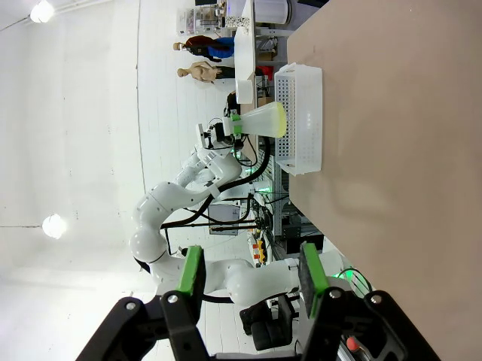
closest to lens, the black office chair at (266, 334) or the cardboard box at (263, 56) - the black office chair
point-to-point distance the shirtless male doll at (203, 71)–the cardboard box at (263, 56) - 96.4 centimetres
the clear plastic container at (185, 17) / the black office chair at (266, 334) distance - 431.6 centimetres
